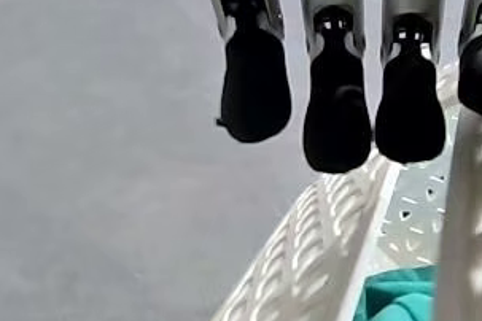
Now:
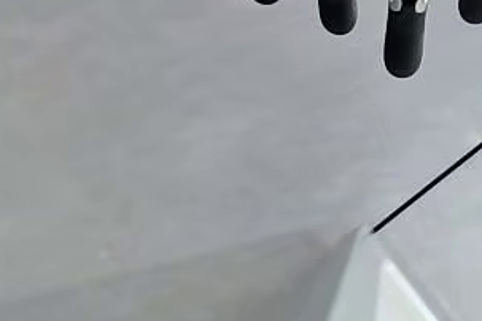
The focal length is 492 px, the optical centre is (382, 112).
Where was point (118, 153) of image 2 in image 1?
[30, 219]
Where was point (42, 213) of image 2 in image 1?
out of view
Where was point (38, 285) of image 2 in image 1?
out of view
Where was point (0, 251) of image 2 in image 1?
out of view
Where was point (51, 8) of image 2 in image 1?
out of view
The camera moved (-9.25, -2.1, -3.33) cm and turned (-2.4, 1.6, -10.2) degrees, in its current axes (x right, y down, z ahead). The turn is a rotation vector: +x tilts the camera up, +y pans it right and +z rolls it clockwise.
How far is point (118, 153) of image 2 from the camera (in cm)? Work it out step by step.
Same point in image 1: (30, 219)
Lens distortion: small
Without the rotation = (30, 219) rotated by (2.4, -1.6, 10.2) degrees = (-1, 134)
Disparity in x = -1 - 118 = -119 px
Pixels from centre = -1 - 382 = -383 px
Depth = (focal length * move right - pixels from centre * move ahead) / disparity = (492 * (-9.25) - (-383) * (-3.33)) / (-119) = (-4551 - 1275.39) / (-119) = -5826.39 / (-119) = 49.0 cm
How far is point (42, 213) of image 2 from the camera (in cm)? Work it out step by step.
Same point in image 1: out of view, so can't triangulate
Depth ~ 49.4 cm
